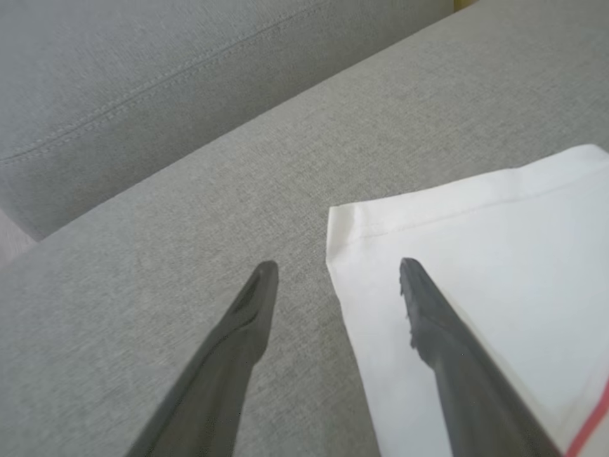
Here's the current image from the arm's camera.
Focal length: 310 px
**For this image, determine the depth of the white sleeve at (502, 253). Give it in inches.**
4.7 inches or so.

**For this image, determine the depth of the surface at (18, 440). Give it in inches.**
4.8 inches or so.

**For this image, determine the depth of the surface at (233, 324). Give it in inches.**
3.1 inches or so.

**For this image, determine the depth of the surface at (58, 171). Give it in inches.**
10.8 inches or so.

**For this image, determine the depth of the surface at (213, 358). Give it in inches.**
2.7 inches or so.

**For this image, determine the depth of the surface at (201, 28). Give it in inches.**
11.2 inches or so.

